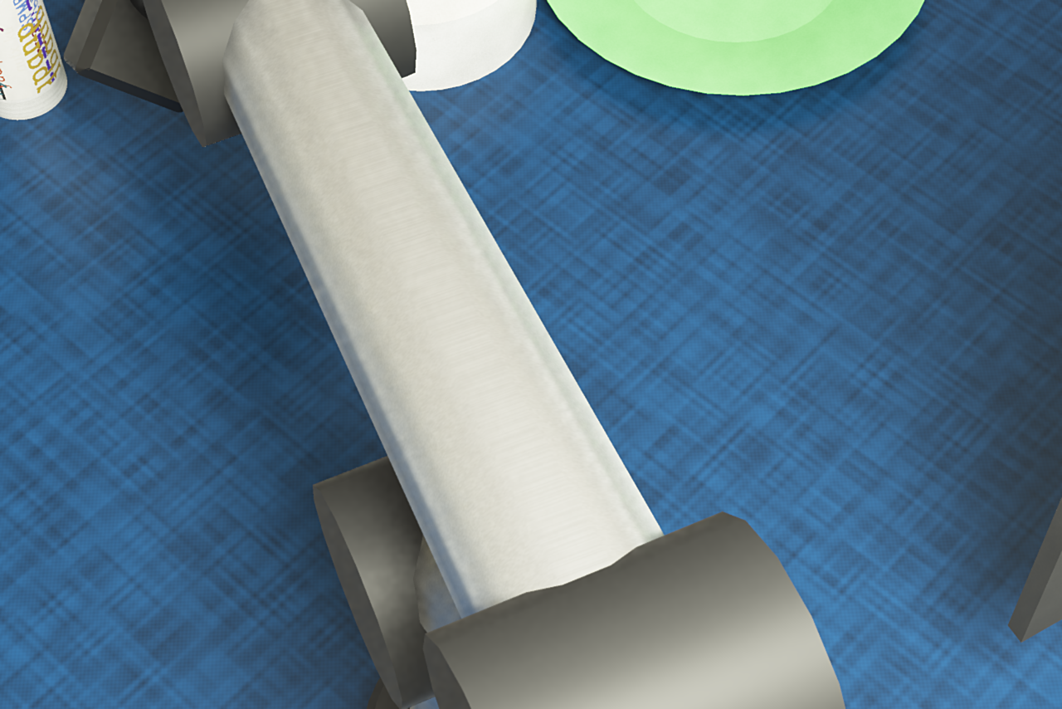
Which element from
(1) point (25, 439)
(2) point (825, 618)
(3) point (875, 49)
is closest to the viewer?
(2) point (825, 618)

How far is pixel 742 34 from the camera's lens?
101.2 centimetres

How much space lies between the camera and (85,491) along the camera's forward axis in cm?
87.7

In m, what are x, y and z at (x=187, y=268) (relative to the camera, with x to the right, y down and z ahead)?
(-0.163, -0.041, 0.942)

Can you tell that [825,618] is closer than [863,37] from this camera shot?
Yes

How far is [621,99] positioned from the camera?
3.265ft

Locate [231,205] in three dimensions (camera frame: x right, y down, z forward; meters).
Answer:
(-0.145, -0.072, 0.962)

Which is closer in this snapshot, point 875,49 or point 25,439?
point 25,439

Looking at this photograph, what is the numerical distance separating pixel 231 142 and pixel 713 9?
0.838 feet

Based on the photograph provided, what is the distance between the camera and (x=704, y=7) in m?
1.023

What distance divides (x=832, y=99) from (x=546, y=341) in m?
0.452

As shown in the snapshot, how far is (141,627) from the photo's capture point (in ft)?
2.756

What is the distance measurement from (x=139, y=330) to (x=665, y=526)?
0.860ft

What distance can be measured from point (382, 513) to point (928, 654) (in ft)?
1.016

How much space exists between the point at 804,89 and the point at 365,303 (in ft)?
1.501

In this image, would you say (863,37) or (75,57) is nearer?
(75,57)

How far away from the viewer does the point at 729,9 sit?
1.022 metres

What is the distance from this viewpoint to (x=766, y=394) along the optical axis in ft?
2.947

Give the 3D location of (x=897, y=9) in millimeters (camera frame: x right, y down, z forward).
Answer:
(185, -174, 1007)

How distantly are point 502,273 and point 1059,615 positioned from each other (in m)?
0.262

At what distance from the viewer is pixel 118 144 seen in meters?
0.984

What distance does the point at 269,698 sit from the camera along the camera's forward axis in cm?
82.1

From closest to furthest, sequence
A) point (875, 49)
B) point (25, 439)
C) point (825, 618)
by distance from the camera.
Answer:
point (825, 618)
point (25, 439)
point (875, 49)
